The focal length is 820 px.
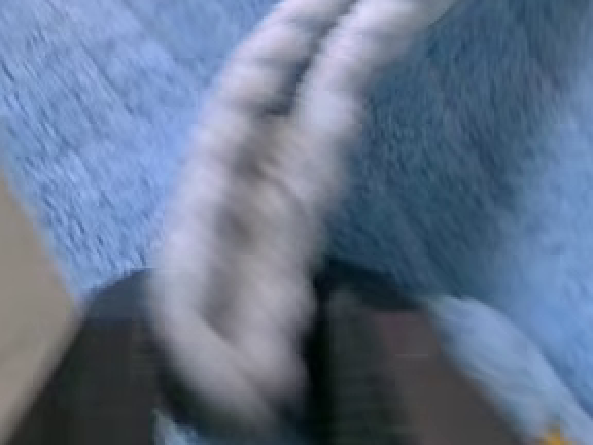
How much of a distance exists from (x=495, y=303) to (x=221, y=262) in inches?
1.26

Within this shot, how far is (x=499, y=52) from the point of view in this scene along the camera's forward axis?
102mm

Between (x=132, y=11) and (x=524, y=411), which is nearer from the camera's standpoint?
(x=524, y=411)

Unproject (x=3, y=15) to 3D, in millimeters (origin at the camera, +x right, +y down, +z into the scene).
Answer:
(-48, -34, 128)

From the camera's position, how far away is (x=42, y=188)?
117 mm

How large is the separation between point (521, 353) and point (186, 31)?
6.4 centimetres

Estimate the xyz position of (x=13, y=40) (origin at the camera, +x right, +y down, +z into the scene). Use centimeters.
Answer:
(-4.5, -2.9, 12.6)

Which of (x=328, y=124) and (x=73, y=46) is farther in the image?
(x=73, y=46)

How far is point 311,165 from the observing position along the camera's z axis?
0.292ft

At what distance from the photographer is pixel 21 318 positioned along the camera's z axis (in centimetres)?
12.5

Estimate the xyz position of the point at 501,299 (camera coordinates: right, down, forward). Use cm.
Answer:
(2.2, 0.9, 9.5)

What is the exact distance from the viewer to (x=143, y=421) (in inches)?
2.60

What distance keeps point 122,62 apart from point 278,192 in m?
0.04

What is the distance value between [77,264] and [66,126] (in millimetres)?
21

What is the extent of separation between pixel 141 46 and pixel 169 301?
0.176ft

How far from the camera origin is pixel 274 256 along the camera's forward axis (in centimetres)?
8.4

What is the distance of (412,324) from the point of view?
0.244 ft

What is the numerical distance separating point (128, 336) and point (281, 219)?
2.3 centimetres

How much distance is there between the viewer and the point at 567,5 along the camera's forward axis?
0.10 metres

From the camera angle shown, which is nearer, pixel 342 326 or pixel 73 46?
pixel 342 326

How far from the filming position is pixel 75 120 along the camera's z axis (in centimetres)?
11.6
